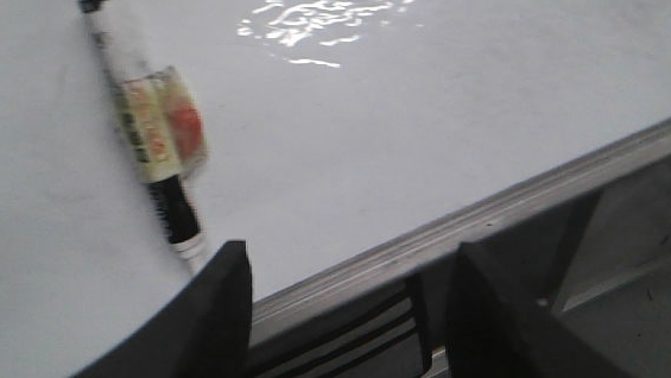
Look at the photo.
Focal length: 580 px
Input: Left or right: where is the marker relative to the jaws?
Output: The answer is left.
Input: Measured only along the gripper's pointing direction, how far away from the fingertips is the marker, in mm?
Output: Around 108mm forward.
